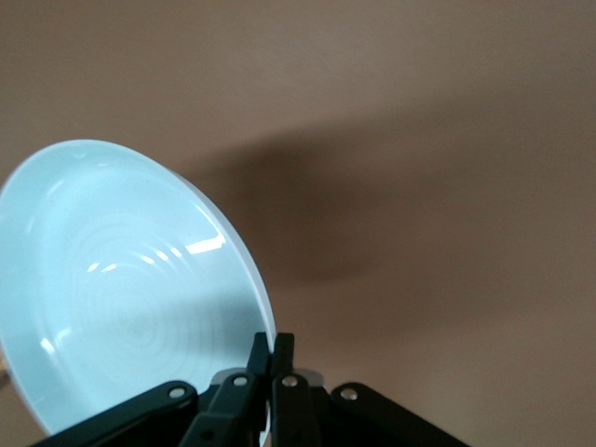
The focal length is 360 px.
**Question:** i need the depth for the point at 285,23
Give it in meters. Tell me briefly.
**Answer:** About 0.393 meters from the camera.

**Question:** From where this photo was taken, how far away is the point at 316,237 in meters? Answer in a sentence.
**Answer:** Its depth is about 0.475 meters.

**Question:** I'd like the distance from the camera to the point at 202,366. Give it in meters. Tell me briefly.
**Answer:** Around 0.189 meters.

